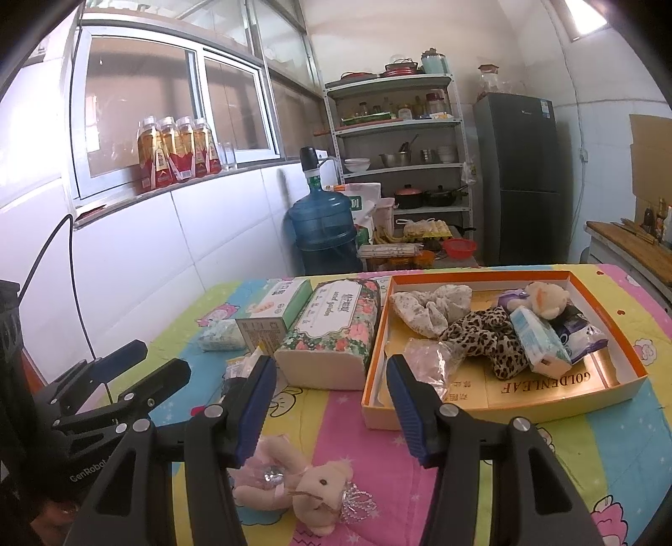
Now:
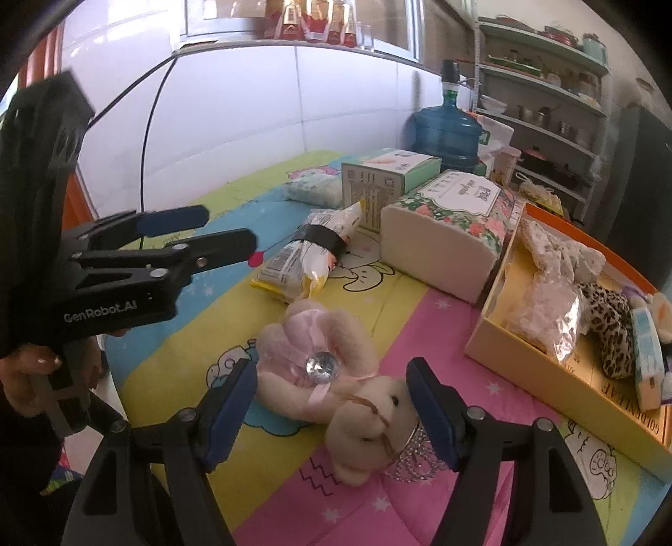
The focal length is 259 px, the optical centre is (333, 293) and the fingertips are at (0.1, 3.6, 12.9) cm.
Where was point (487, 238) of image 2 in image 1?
[351, 348]
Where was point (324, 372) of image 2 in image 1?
[277, 476]
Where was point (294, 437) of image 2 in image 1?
[280, 521]
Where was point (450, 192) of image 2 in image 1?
[319, 317]
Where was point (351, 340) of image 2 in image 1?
[282, 455]
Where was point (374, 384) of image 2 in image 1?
[306, 476]
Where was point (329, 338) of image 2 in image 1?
[271, 456]
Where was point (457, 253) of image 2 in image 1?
[335, 366]
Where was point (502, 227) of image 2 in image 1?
[364, 328]
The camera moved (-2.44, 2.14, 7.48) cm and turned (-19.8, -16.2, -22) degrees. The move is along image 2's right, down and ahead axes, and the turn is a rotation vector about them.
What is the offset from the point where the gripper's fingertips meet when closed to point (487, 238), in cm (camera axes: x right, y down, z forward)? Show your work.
In image 1: (351, 348)
Lens distortion: too large to triangulate
Depth by eye: about 13.6 cm
Right of the camera: about 9.5 cm
Down from the camera: about -3.4 cm
Offset = (right, down, depth) - fingertips = (9.5, -3.4, 13.6) - (0.1, 3.6, 12.9) = (9.4, -7.0, 0.7) cm
Between the fingers? no
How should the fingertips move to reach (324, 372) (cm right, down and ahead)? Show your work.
In image 1: (277, 476)
Lens distortion: too large to triangulate
Depth by eye: about 11.5 cm
Right of the camera = (x - centre x) * depth / focal length = (324 - 333) * 11.5 / 259 = -0.4 cm
Down from the camera = (y - centre y) * depth / focal length = (372 - 293) * 11.5 / 259 = 3.5 cm
Offset = (right, down, depth) - fingertips = (-0.4, 3.5, 11.5) - (0.1, 3.6, 12.9) = (-0.5, -0.1, -1.4) cm
Between the fingers? yes
